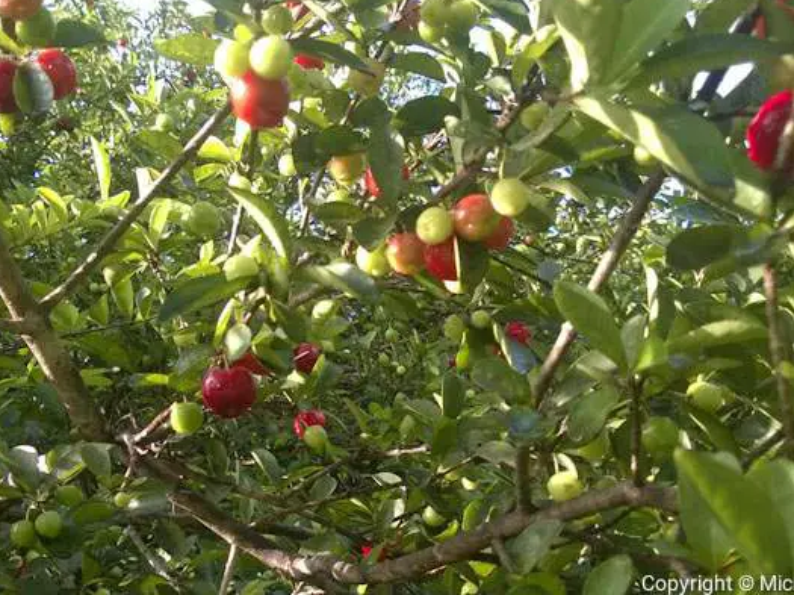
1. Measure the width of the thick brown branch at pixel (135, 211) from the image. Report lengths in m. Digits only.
0.004
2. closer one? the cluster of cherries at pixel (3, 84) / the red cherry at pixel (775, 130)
red cherry
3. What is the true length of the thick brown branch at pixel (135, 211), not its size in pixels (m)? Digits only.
0.093
